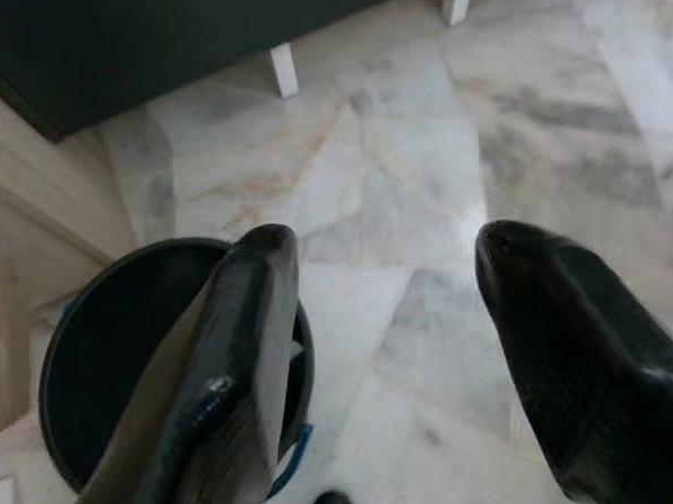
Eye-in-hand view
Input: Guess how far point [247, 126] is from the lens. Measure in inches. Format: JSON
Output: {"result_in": 35.1}
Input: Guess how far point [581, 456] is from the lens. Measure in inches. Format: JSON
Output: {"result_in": 2.6}
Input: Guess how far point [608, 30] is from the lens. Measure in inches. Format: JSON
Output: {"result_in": 35.4}
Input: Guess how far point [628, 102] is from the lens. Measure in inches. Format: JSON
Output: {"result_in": 33.9}
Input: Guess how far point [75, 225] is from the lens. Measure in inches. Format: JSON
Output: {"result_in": 24.8}
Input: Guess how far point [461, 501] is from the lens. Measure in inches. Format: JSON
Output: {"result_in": 25.8}
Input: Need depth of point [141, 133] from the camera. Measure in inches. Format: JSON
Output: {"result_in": 35.6}
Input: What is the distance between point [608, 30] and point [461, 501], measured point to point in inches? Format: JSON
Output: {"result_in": 35.6}
